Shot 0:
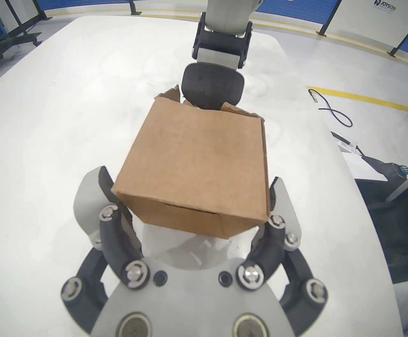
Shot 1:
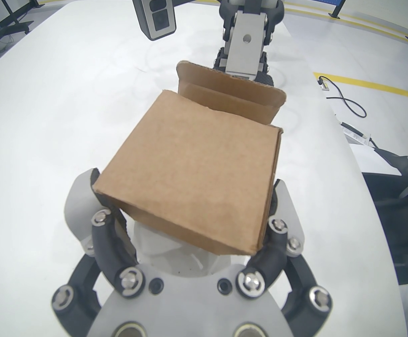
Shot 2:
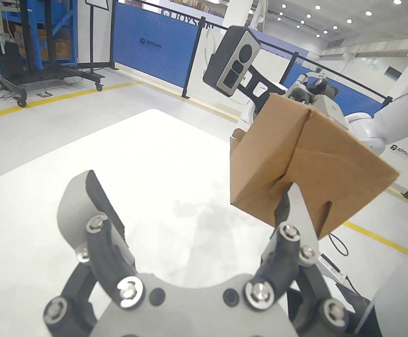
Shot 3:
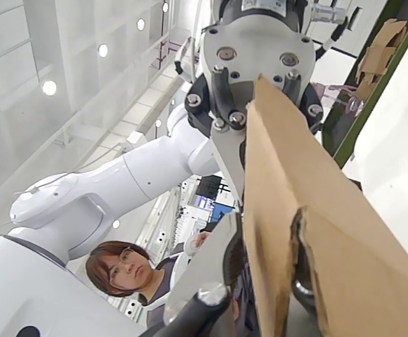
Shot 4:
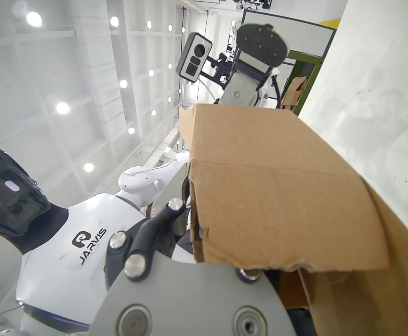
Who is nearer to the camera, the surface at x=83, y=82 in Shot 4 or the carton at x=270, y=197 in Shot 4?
Looks like the carton at x=270, y=197 in Shot 4.
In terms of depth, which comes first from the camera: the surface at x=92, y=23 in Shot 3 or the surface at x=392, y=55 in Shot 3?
The surface at x=392, y=55 in Shot 3 is nearer the lens.
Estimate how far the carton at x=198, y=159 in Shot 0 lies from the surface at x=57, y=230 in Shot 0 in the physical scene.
roughly 14.8cm
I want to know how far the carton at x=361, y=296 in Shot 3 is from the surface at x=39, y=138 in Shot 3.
roughly 609.8cm
